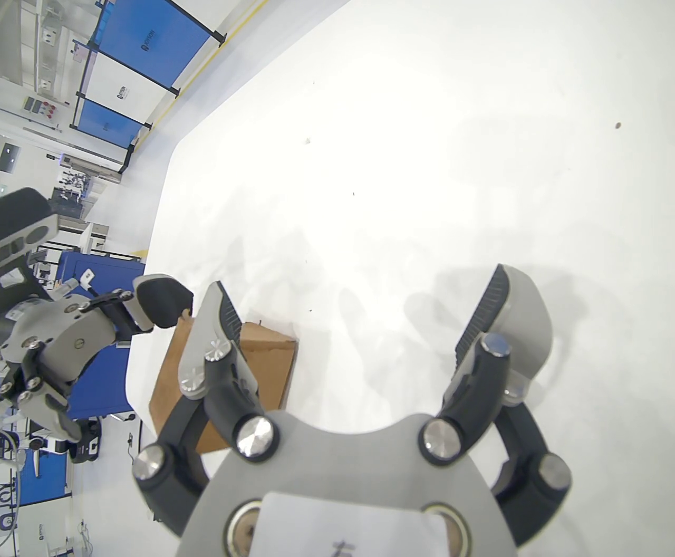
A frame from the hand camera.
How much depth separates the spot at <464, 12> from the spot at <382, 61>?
4 centimetres
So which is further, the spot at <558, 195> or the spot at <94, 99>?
the spot at <94, 99>
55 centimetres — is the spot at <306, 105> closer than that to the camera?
yes
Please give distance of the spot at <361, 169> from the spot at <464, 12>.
15 centimetres
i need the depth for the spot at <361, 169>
23 centimetres
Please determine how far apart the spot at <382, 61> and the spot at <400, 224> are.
17 centimetres
